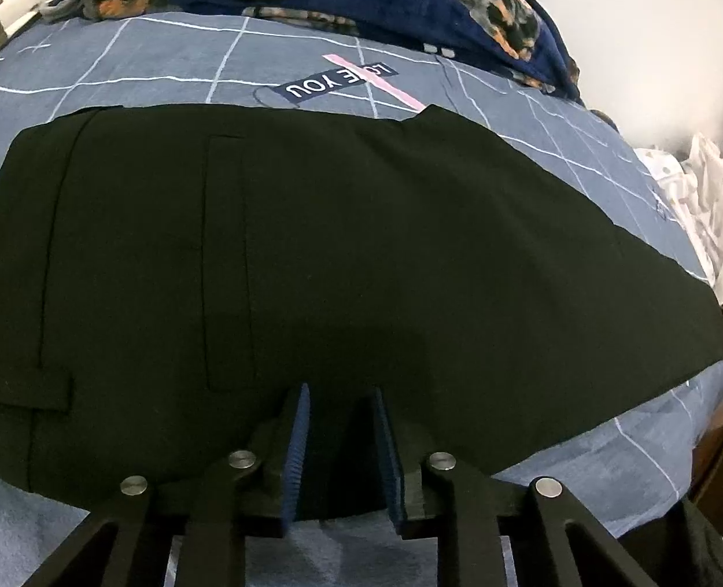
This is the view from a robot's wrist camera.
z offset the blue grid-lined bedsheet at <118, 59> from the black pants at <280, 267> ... 7.1 cm
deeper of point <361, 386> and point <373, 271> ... Point <373, 271>
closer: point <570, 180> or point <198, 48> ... Point <198, 48>
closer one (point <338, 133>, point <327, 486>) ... Point <327, 486>
